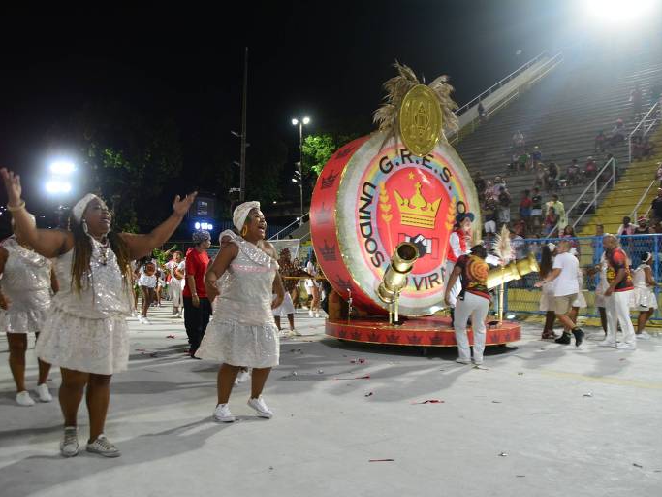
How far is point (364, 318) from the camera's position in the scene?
386 inches

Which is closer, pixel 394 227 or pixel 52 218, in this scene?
pixel 394 227

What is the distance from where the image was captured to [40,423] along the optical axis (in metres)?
4.60

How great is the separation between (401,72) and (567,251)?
13.0 ft

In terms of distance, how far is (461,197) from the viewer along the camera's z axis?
10.5 meters

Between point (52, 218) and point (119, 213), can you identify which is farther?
point (119, 213)

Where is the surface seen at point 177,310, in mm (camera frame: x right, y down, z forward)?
(-3916, 1573, 15674)

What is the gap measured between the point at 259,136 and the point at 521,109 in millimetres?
14296

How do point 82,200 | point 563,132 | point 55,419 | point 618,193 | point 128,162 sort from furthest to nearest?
point 128,162 > point 563,132 > point 618,193 > point 55,419 > point 82,200

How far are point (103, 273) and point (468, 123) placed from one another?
85.9 ft

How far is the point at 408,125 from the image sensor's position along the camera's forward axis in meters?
9.66

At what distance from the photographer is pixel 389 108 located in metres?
9.61

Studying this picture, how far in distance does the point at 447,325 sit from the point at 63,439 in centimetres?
615

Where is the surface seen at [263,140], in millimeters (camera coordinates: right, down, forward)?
(-3811, -6072, 34488)

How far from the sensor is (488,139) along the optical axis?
1012 inches

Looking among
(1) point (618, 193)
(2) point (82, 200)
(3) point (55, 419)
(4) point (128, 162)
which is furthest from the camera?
(4) point (128, 162)

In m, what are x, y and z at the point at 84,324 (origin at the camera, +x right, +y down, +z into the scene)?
(-1.53, 0.47, 3.79)

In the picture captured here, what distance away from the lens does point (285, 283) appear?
508 inches

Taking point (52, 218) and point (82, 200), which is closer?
point (82, 200)

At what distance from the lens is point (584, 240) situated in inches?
523

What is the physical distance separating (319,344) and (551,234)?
27.2 ft

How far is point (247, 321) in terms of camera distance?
15.8 ft

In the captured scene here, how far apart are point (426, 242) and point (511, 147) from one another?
50.3ft
